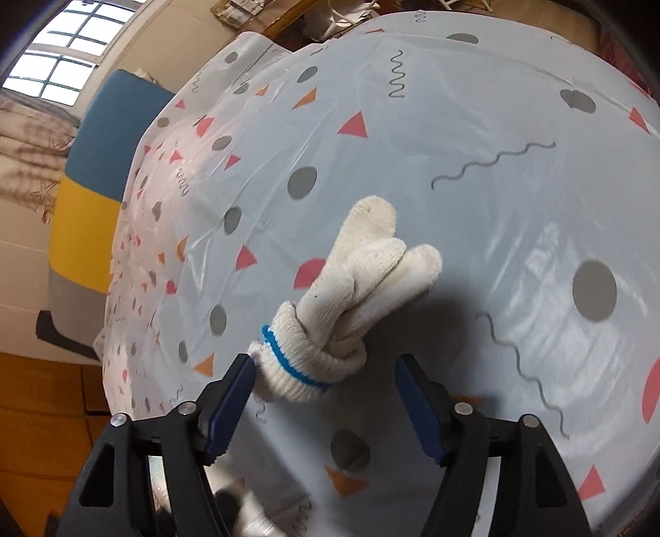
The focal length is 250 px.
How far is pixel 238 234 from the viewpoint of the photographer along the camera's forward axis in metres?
0.23

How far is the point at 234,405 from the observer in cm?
8.4

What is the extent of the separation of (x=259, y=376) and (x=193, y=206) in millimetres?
236

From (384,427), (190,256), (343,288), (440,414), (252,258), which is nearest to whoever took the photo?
(440,414)

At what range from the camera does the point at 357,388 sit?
0.14 meters

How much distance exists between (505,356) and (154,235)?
43.8 centimetres

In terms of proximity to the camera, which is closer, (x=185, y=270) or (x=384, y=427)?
(x=384, y=427)

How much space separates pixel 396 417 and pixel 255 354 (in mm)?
84

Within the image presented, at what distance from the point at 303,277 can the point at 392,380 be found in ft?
0.30

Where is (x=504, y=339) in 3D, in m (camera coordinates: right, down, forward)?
(0.087, 0.025, 0.098)

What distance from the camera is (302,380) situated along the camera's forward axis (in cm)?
11.2

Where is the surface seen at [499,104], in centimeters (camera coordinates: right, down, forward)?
(11.6, -12.2, 10.3)

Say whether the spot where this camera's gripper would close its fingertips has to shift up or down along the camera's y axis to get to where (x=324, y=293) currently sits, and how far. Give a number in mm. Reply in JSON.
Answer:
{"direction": "up", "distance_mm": 34}

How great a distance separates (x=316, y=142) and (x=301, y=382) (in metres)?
0.19

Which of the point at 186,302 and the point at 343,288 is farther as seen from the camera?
the point at 186,302

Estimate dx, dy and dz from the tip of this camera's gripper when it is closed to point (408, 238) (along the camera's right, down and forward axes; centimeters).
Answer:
(4.7, -6.5, 0.7)

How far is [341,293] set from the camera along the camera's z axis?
0.343 feet

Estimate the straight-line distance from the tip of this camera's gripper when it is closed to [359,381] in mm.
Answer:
29

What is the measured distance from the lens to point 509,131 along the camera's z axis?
10.1cm

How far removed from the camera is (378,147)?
0.15 m

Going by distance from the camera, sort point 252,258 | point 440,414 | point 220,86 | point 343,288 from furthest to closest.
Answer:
point 220,86, point 252,258, point 343,288, point 440,414

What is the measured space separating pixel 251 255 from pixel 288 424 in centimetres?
14.4

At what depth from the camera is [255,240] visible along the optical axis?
21.6 cm

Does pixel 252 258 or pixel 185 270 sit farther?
pixel 185 270

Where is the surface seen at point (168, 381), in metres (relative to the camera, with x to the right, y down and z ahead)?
(-0.218, 0.131, 0.291)

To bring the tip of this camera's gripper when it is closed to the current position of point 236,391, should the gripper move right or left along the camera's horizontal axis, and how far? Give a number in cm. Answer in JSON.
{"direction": "left", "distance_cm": 3.5}

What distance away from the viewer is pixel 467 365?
0.352 ft
